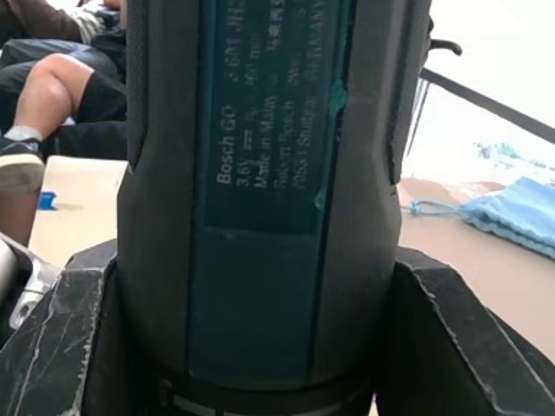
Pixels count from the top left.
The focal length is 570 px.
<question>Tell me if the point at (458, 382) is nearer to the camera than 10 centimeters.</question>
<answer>yes</answer>
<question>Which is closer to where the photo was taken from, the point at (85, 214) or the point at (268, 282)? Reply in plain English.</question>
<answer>The point at (268, 282), by the look of it.</answer>
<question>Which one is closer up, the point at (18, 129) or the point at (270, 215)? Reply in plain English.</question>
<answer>Closer: the point at (270, 215)</answer>
